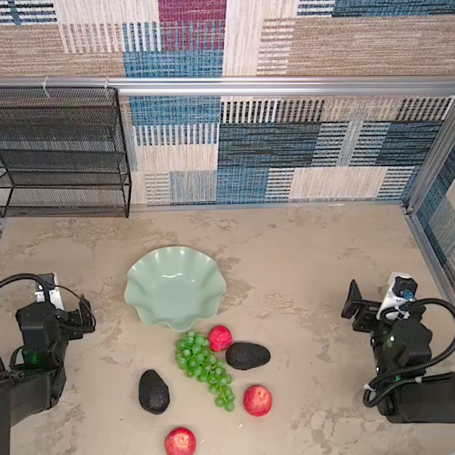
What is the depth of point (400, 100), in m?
1.031
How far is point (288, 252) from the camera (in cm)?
114.2
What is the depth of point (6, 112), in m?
1.034
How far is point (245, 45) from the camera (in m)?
0.917
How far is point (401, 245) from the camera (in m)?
1.148
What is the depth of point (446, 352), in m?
0.663
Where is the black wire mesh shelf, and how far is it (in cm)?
(38, 151), 112.6 cm
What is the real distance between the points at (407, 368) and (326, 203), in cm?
65.7
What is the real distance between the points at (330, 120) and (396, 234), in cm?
35.8
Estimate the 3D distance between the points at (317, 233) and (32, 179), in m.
0.790
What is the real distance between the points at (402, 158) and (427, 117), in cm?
12.6
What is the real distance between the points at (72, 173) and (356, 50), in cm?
74.3
